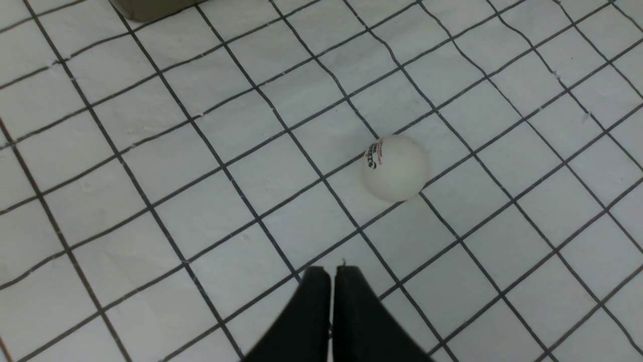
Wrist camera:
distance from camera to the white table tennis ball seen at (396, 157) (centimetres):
25.5
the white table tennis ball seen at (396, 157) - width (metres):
0.038
